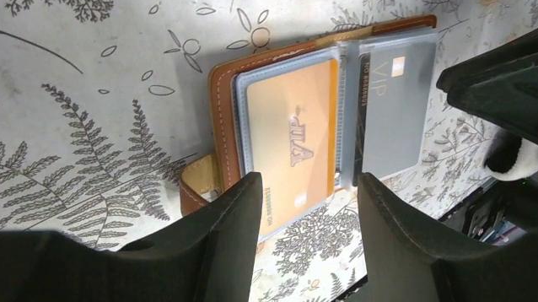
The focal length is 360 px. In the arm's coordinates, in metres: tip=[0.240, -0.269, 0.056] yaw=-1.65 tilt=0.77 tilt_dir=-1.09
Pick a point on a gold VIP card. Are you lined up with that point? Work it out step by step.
Gold VIP card: pixel (293, 97)
Spot straight below the gripper: (269, 145)
Gap right in the picture ~ 0.015 m
Gap up in the picture ~ 0.021 m
Picture right, in the arm's axes = (cos(yaw), sin(yaw)) = (cos(-1.65), sin(-1.65)) = (-0.079, -0.997)
Picture up, in the arm's axes = (-sin(yaw), cos(yaw)) = (0.997, -0.079)
Move = gap right * picture right + gap up * picture up = 0.015 * (-0.079, -0.997) + 0.021 * (0.997, -0.079) = (0.020, -0.017) m
Goal = tip + move = (0.240, -0.269) + (0.020, -0.017) = (0.260, -0.286) m
Distance to move = sqrt(0.020**2 + (-0.017)**2) = 0.026 m
Lined up (within 0.02 m)? 0.026 >= 0.02, so no
